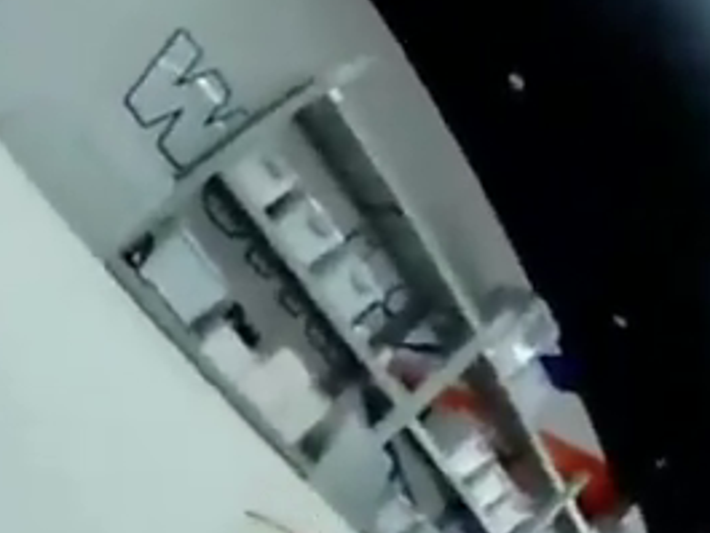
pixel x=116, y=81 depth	2.47 metres
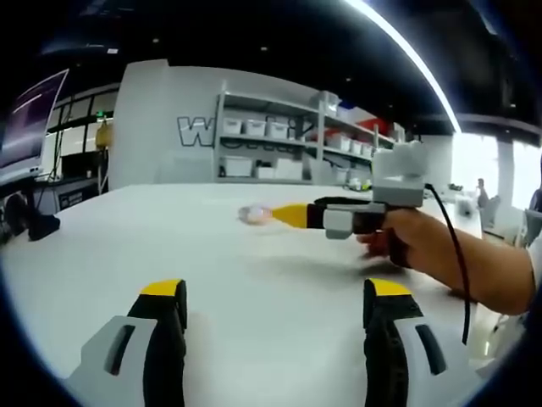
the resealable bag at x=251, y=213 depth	0.36 metres
